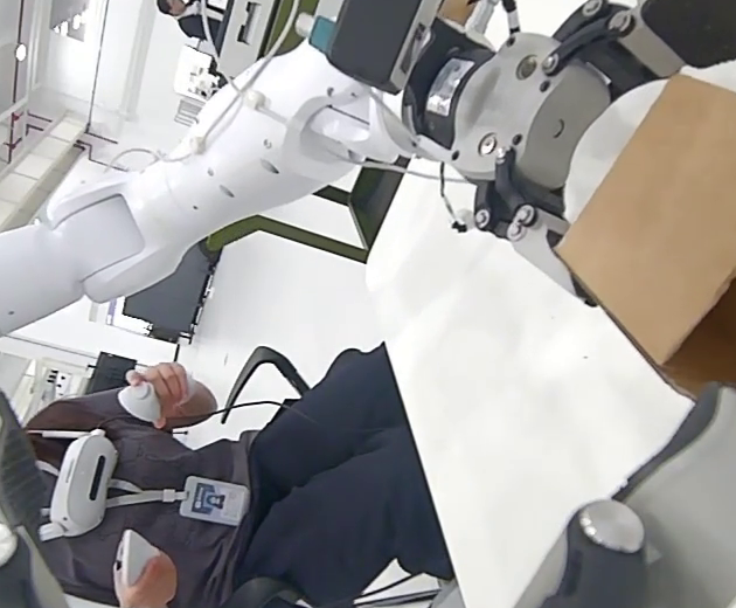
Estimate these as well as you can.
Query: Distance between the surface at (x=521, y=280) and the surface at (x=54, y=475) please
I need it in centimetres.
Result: Somewhere around 74.9 centimetres.
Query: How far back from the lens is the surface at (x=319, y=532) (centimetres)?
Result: Roughly 78.4 centimetres.
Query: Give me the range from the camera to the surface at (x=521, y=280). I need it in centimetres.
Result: The depth is 41.9 centimetres.
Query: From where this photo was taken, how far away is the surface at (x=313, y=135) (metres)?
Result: The camera is 0.412 metres from the surface at (x=313, y=135).
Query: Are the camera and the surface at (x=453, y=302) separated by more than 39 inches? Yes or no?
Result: No
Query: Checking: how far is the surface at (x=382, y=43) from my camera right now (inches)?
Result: The surface at (x=382, y=43) sits about 9.2 inches away.
